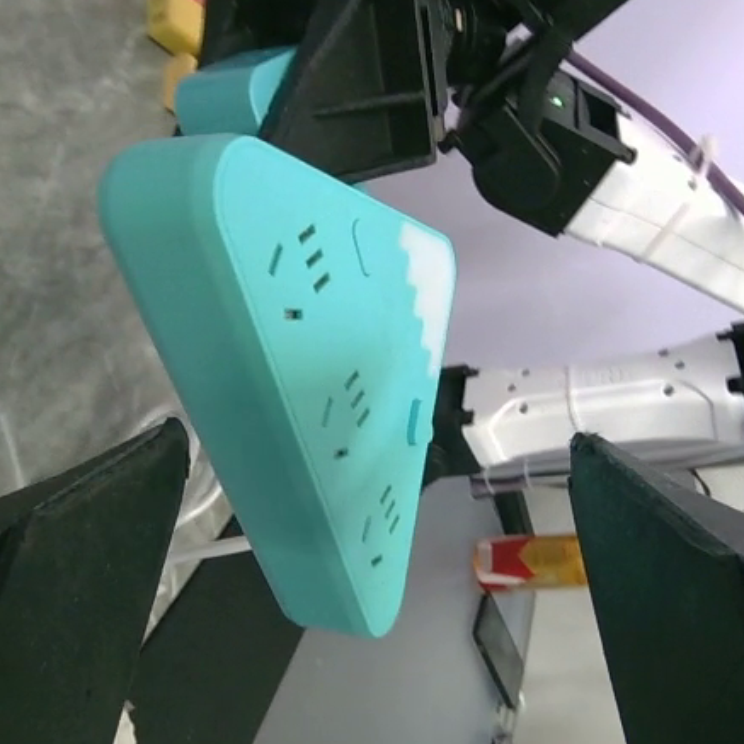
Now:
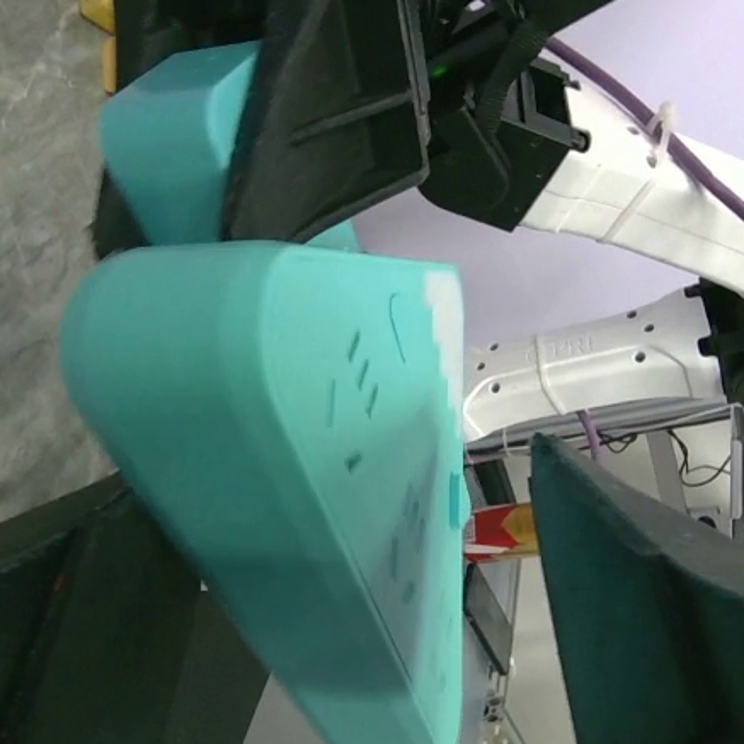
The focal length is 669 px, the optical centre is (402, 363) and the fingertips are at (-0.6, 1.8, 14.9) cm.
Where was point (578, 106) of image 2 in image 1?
[627, 130]
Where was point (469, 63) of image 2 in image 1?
[512, 77]
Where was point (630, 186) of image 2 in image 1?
[670, 205]
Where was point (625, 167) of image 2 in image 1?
[667, 188]
